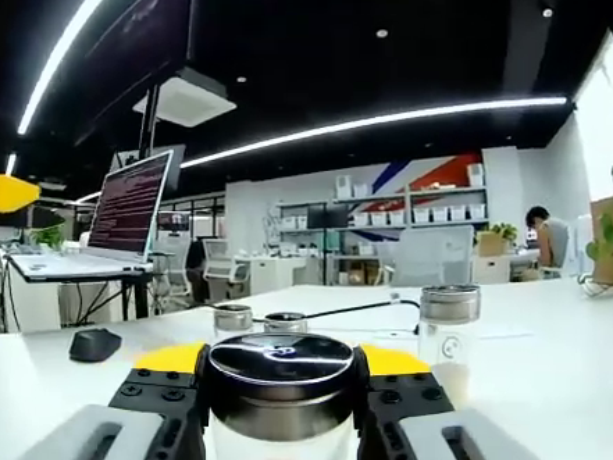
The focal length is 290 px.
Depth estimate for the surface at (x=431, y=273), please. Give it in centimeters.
140.3 cm.

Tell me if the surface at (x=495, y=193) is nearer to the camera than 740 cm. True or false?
True.

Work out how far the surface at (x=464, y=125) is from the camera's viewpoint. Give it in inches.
164.6 in.

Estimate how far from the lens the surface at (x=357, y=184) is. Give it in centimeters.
546.3 cm.

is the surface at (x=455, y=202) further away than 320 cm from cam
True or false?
True.

